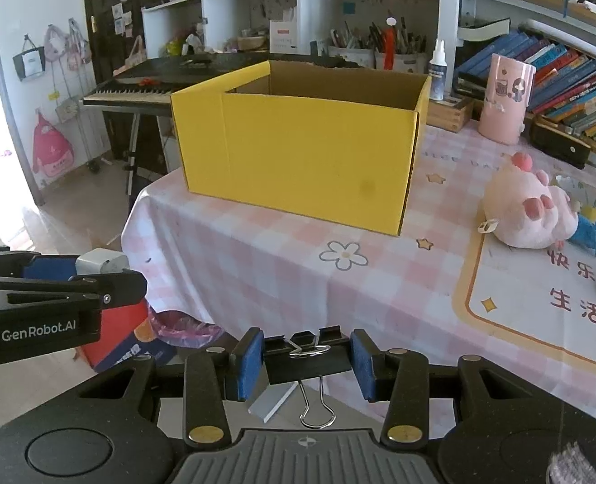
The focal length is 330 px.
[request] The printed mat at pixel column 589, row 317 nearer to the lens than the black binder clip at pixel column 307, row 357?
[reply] Nope
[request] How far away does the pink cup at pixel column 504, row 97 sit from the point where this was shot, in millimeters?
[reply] 470 millimeters
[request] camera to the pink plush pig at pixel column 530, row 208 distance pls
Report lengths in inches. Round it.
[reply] 9 inches
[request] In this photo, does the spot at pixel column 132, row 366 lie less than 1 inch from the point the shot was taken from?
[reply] Nope
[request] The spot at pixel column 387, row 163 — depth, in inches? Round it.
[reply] 10 inches
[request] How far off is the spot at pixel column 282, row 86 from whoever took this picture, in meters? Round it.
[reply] 0.46 meters
